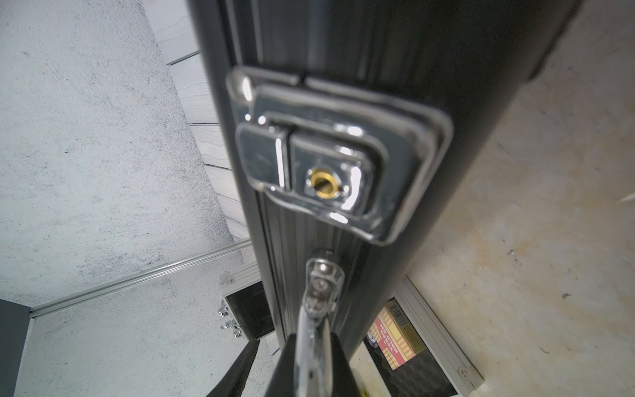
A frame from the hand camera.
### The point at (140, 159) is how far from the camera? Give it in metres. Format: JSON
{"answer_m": 0.55}

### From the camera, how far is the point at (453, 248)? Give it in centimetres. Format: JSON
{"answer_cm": 22}

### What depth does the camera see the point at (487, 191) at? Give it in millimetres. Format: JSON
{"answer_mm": 178}

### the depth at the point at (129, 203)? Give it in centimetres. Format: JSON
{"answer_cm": 61}

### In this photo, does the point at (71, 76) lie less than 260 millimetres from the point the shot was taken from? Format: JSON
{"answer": false}

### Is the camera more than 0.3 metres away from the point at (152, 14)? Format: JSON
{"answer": true}

